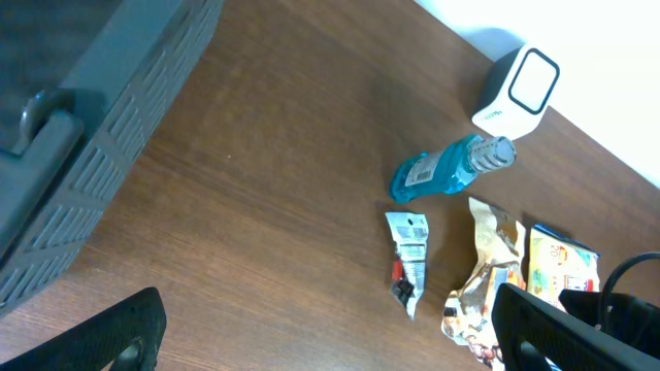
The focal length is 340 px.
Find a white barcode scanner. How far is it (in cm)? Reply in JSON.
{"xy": [523, 75], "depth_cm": 49.7}
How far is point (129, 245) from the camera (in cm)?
34.5
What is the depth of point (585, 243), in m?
0.613
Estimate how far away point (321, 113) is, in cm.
44.8
